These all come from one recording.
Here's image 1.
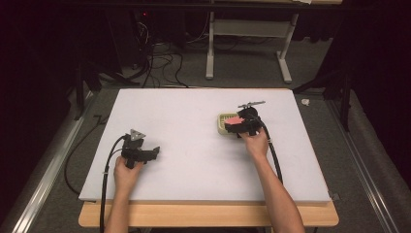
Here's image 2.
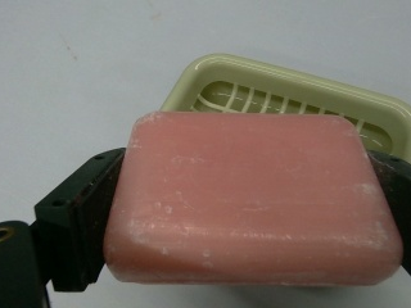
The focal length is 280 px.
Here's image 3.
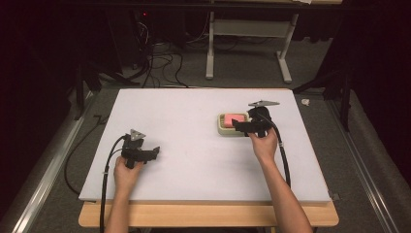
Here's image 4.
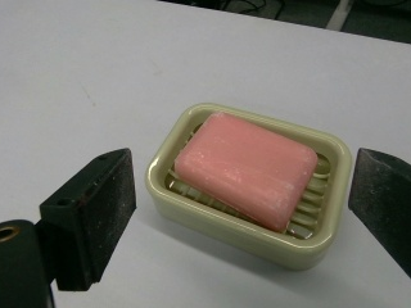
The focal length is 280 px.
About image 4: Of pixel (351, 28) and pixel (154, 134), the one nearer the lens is pixel (154, 134).
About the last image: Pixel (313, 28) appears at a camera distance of 12 inches.
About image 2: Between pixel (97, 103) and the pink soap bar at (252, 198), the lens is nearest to the pink soap bar at (252, 198).
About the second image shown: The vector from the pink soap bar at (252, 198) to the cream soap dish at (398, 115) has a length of 4 inches.
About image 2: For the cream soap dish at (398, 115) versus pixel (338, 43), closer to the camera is the cream soap dish at (398, 115).
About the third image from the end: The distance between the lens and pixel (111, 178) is 3 inches.
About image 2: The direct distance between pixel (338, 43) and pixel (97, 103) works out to 7 inches.
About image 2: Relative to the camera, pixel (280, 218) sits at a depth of 3 inches.
